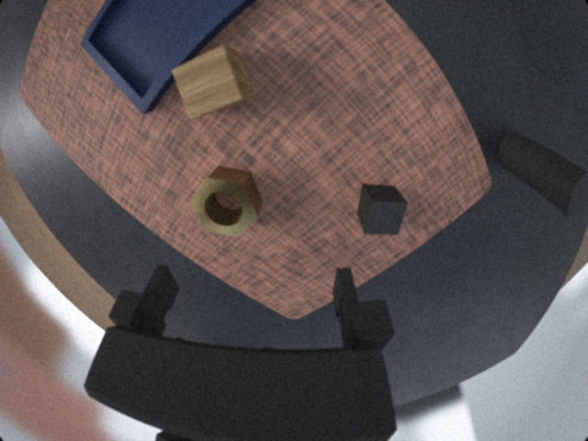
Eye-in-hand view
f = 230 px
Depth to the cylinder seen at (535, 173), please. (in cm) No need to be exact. 9 cm
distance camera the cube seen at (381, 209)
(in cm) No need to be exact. 13 cm
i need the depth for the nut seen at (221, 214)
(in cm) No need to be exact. 15 cm
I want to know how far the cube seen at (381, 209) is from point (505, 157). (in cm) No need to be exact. 12 cm
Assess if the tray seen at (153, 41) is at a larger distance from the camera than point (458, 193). No
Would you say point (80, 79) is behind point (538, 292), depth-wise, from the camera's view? No
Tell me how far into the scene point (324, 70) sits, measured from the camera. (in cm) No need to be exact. 11 cm
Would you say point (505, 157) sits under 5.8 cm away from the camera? No
